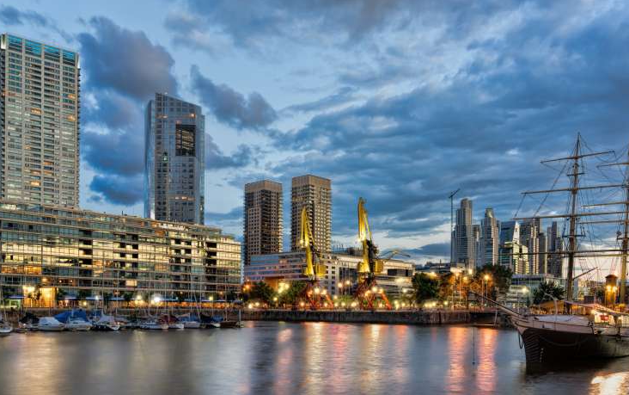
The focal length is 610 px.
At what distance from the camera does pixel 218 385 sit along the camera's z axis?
55.2 meters

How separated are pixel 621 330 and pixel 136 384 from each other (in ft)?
185

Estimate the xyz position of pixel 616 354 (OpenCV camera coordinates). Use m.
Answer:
(35.81, 18.55, 72.52)

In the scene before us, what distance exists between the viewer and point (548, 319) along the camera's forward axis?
66937mm

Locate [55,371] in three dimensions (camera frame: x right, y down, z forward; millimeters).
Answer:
(-26717, 17901, 62824)

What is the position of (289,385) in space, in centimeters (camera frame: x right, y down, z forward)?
(-229, 1689, 5499)

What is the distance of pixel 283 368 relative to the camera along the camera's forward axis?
220 feet

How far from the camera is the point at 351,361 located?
2921 inches

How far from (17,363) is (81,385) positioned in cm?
2050

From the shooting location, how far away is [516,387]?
5383 cm

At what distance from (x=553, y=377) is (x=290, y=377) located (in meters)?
25.5

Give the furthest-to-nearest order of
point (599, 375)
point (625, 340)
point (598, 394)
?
1. point (625, 340)
2. point (599, 375)
3. point (598, 394)

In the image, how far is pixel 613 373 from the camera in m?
61.8

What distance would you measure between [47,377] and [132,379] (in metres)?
8.34

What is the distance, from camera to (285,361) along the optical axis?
73.7 metres

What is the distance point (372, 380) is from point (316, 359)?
19505mm

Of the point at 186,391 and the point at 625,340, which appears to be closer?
the point at 186,391

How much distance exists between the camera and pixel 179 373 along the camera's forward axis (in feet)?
206

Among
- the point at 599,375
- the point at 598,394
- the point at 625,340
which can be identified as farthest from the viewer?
the point at 625,340

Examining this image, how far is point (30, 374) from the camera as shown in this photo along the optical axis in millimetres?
60413

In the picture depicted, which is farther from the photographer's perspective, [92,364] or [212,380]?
[92,364]

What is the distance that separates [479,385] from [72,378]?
3802cm
